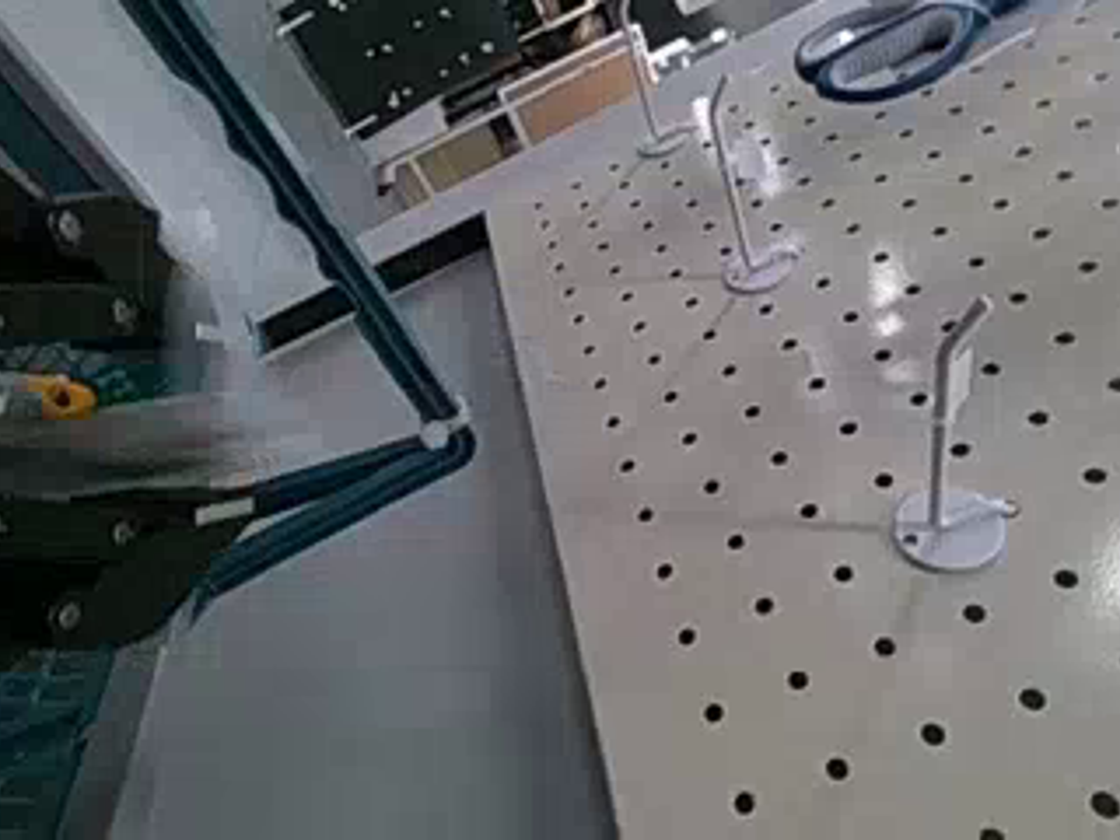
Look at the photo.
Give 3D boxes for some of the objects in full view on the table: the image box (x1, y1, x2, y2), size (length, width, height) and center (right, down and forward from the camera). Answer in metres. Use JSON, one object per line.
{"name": "white hook stand", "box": [892, 298, 1018, 570], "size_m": [0.035, 0.031, 0.084], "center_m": [0.117, 0.009, 0.227]}

